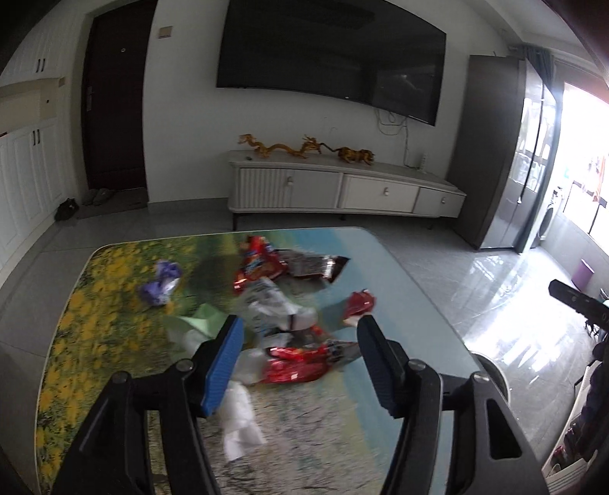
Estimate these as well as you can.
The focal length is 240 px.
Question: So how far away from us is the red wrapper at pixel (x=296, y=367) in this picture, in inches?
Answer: 8

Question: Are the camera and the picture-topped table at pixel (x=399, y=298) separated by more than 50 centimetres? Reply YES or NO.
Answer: NO

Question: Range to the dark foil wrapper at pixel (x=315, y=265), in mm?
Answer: 332

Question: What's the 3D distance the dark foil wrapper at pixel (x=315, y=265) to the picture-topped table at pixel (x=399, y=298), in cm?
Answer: 14

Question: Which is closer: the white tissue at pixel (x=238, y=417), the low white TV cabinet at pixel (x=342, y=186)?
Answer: white tissue

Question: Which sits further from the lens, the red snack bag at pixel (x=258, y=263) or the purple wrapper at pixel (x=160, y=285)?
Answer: red snack bag

